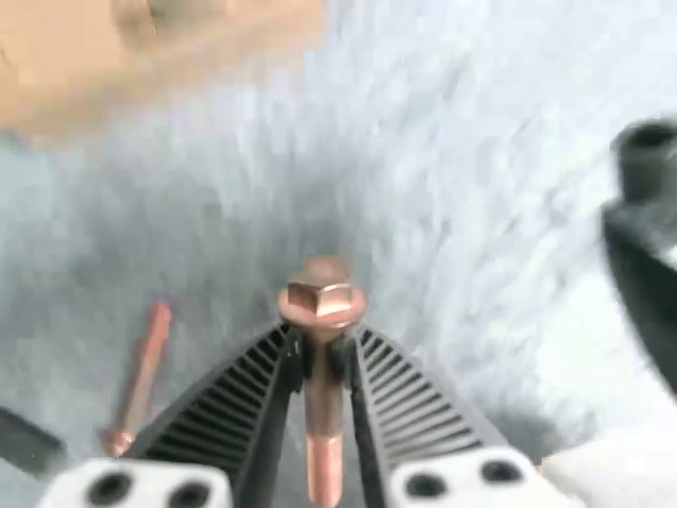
[request] Who's farther from the camera here, the plain brown cardboard box @ (160, 43) or the bolt @ (323, 302)?
[reply] The plain brown cardboard box.
[request] Say the depth of the counter @ (476, 212). Roughly is fine.
[reply] 24 centimeters.
[request] What distance is pixel (434, 423) from the camera at? Roughly is fine.
[reply] 9 centimeters.
[request] Compute the depth of pixel (31, 205) in camera coordinates. Roughly is fine.
[reply] 23 centimeters.
[request] How far does pixel (636, 199) lie from the point of view of this shot? Roughly is fine.
[reply] 14 centimeters.
